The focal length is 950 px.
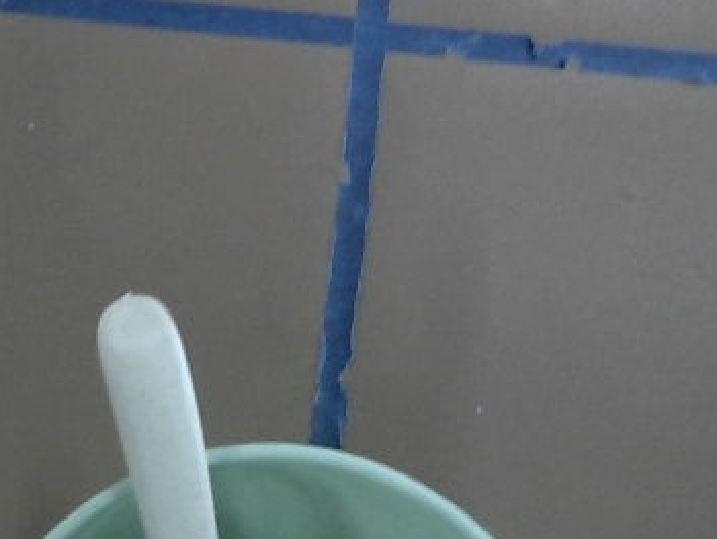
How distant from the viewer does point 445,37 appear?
292 millimetres

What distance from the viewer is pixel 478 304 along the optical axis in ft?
0.907

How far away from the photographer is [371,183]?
0.281 meters

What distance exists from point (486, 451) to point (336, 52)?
0.125 metres

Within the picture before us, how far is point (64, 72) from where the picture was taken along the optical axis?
28.0 centimetres

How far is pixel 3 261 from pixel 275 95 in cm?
9.5

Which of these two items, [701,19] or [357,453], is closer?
[357,453]

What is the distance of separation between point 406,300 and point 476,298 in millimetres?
20

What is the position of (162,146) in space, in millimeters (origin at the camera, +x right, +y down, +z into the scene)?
(-58, -37, 278)

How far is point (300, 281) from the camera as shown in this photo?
0.898ft

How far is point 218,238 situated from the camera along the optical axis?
0.900ft

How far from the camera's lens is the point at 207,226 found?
0.275 m

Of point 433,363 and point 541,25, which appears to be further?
point 541,25

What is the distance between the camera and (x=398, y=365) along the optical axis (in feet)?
0.890

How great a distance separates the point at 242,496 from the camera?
237mm

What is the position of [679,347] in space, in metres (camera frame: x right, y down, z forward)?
(0.090, 0.022, 0.279)

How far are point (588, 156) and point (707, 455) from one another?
90 millimetres

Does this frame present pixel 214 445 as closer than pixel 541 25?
Yes

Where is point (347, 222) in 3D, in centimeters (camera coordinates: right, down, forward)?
(-0.3, -1.4, 27.8)

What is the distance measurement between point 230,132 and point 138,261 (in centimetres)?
4.8

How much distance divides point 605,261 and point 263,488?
4.72 inches
